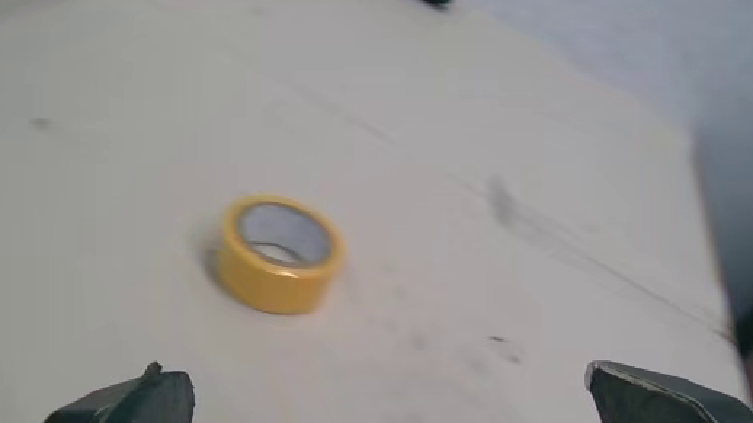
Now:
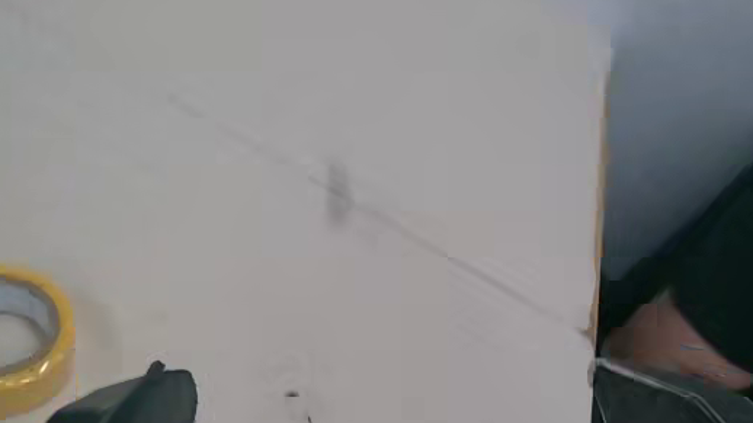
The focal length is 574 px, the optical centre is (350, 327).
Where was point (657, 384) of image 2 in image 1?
on the gripper
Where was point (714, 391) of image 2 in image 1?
on the gripper
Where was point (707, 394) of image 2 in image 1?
on the gripper
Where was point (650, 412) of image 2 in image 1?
on the gripper
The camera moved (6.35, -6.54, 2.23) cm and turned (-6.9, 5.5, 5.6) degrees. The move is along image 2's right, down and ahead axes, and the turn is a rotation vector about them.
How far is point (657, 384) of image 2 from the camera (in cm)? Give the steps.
Match in image 1: it moves with the camera, so can't triangulate
Depth ≈ 8.2 cm
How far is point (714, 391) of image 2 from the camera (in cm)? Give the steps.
Match in image 1: it moves with the camera, so can't triangulate
Depth ≈ 7.5 cm
